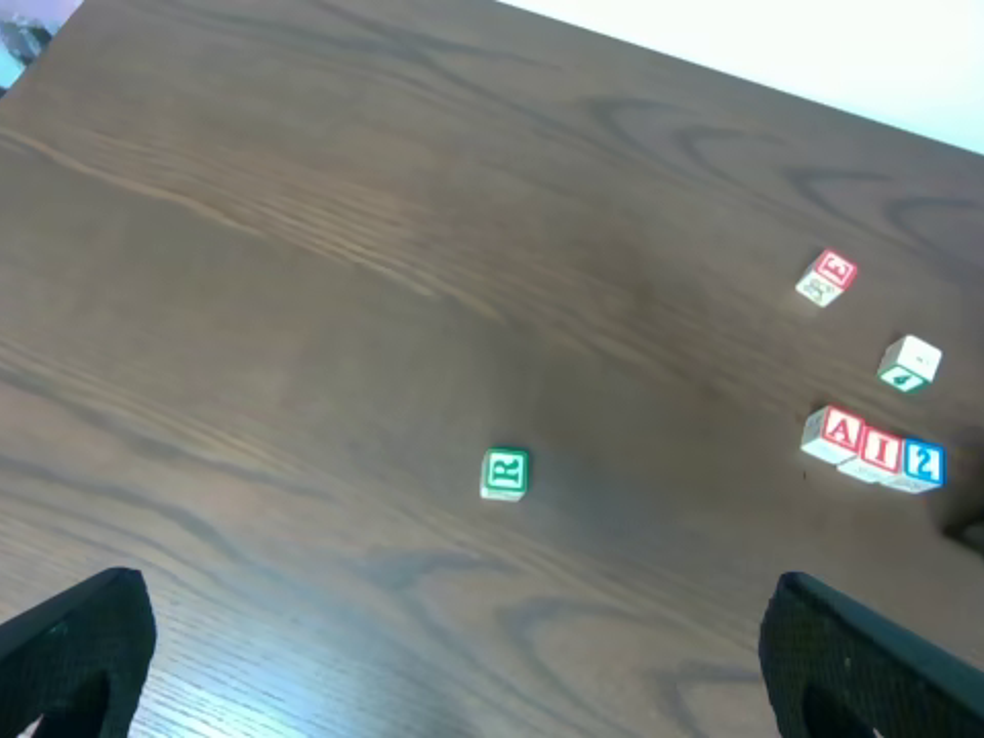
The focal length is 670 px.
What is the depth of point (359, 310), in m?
0.546
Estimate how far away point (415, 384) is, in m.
0.525
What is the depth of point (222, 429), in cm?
50.4
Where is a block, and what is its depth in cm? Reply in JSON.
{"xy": [831, 431], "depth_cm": 49.4}
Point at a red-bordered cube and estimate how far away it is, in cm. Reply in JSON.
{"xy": [878, 464], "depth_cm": 48.7}
